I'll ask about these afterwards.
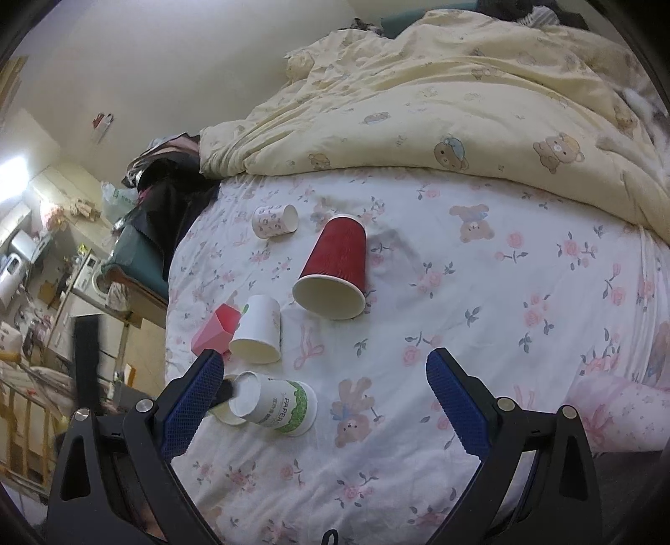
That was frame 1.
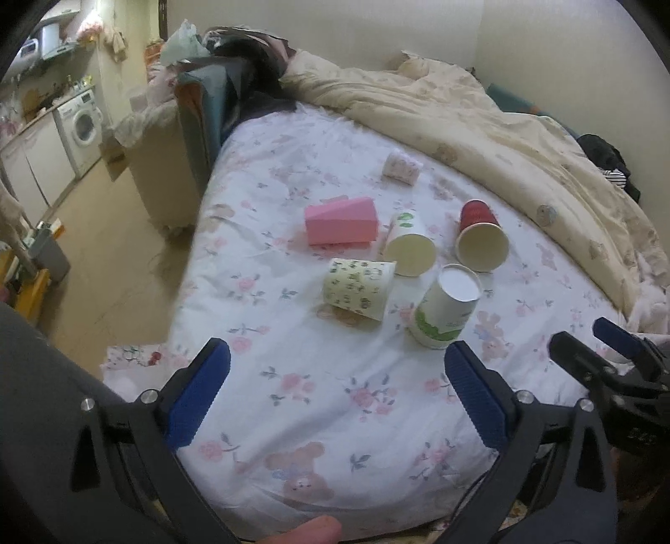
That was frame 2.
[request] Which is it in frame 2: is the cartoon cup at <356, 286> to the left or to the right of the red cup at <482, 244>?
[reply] left
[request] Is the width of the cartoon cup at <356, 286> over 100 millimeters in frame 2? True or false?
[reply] false
